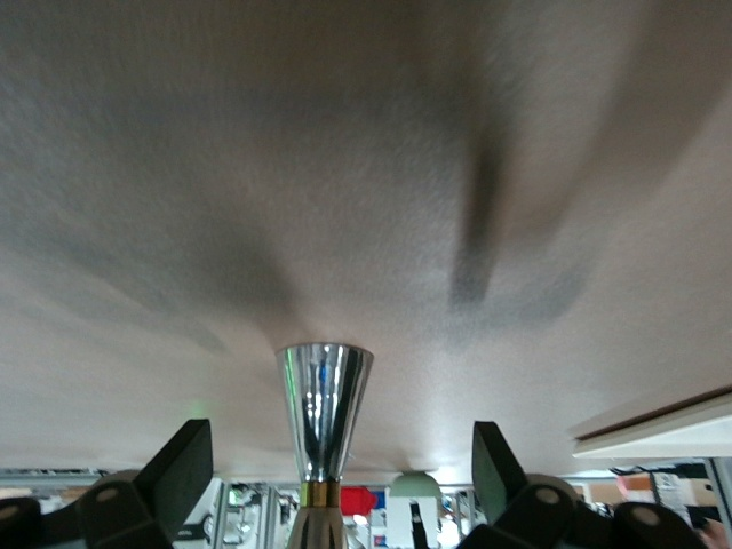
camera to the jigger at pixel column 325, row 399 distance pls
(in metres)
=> 0.170
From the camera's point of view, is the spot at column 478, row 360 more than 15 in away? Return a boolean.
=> false
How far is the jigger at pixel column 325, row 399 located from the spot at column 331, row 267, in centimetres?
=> 7.5
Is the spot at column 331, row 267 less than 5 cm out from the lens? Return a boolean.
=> false
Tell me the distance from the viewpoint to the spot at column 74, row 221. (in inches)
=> 3.7
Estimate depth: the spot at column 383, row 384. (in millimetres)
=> 230
